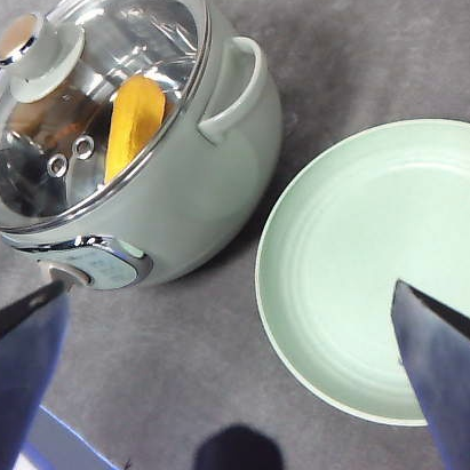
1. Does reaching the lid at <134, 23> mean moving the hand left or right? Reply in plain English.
To center on the lid at <134, 23>, the arm must translate left.
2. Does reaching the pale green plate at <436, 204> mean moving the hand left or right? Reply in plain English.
To center on the pale green plate at <436, 204>, the arm must translate right.
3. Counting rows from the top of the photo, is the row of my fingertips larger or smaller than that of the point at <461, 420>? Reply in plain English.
The row number is smaller for the fingertips.
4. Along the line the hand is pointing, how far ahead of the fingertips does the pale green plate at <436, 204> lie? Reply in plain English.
Measured along the approach axis, the fingertips are short of the pale green plate at <436, 204> by 20.4 centimeters.
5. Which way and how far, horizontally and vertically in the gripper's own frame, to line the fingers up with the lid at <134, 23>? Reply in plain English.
The sideways and vertical offset from the gripper's axis to the lid at <134, 23> is 8.1 centimeters left and 4.9 centimeters up.
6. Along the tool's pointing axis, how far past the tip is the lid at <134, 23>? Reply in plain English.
The along-axis distance from the fingertips to the lid at <134, 23> works out to 34.4 centimeters.
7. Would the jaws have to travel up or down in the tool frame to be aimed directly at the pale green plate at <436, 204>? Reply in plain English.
In gripper coordinates, the vertical direction toward the pale green plate at <436, 204> is down.
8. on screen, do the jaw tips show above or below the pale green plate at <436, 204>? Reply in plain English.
The jaw tips appear below the pale green plate at <436, 204> in the photo.
